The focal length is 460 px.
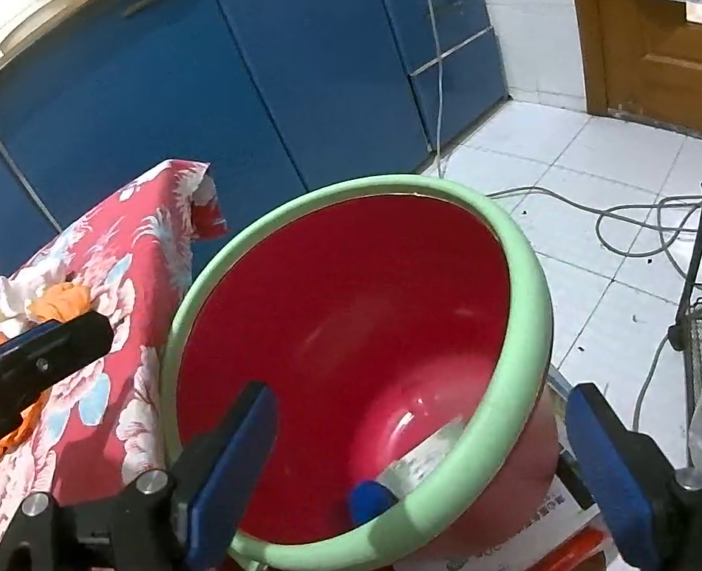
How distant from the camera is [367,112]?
40.36 inches

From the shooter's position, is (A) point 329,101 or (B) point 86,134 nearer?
(B) point 86,134

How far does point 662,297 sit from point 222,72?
0.938 meters

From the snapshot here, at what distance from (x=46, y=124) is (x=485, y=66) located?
116.4 cm

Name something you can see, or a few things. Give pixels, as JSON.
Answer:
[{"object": "white cable", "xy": [635, 225]}]

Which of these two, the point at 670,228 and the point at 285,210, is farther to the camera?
the point at 670,228

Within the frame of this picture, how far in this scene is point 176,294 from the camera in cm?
33.6

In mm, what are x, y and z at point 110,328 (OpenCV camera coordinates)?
(-102, 18, 172)

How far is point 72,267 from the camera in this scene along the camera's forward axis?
0.392 metres

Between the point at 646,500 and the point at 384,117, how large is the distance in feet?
3.614

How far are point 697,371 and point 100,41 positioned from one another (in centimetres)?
108.3

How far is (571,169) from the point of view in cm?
102.7

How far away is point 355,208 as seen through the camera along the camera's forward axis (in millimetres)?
319

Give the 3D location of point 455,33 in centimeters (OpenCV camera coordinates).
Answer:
(26.7, -69.6, 109.3)

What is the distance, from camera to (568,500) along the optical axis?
335 mm

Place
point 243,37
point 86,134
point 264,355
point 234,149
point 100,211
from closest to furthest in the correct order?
1. point 264,355
2. point 100,211
3. point 86,134
4. point 243,37
5. point 234,149

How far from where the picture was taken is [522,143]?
3.824ft

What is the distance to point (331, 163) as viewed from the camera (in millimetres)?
1018
